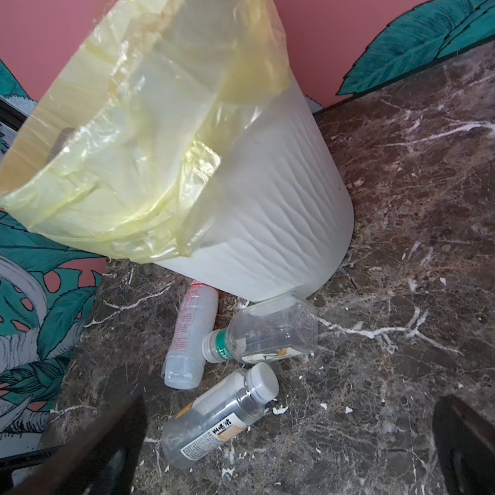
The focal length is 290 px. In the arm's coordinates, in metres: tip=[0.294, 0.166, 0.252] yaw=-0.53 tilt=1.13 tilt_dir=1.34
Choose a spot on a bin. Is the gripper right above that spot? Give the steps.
Bin: at (270, 227)
Spot straight below the gripper: (424, 435)
Gap right in the picture ≈ -0.072 m
Gap up in the picture ≈ 0.148 m
Picture right, in the arm's axes = (cos(yaw), sin(yaw)) = (cos(-0.53), sin(-0.53)) = (0.863, -0.506)
Picture up, in the arm's axes = (-sin(yaw), cos(yaw)) = (0.506, 0.863)
Move = gap right × picture right + gap up × picture up = -0.072 × (0.863, -0.506) + 0.148 × (0.506, 0.863) = (0.013, 0.164) m
Goal = tip + move = (0.294, 0.166) + (0.013, 0.164) = (0.307, 0.330) m
Distance to move = √(0.013² + 0.164²) = 0.165 m
Lined up (within 0.02 m)? 0.165 ≥ 0.02, so no
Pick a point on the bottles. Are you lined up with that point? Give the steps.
Bottles: at (217, 420)
Spot straight below the gripper: (424, 435)
Gap right in the picture ≈ -0.204 m
Gap up in the picture ≈ 0.012 m
Picture right, in the arm's axes = (cos(yaw), sin(yaw)) = (cos(-0.53), sin(-0.53)) = (0.863, -0.506)
Picture up, in the arm's axes = (-sin(yaw), cos(yaw)) = (0.506, 0.863)
Move = gap right × picture right + gap up × picture up = -0.204 × (0.863, -0.506) + 0.012 × (0.506, 0.863) = (-0.170, 0.114) m
Goal = tip + move = (0.294, 0.166) + (-0.170, 0.114) = (0.124, 0.280) m
Distance to move = √((-0.170)² + 0.114²) = 0.205 m
Lined up (within 0.02 m)? 0.205 ≥ 0.02, so no
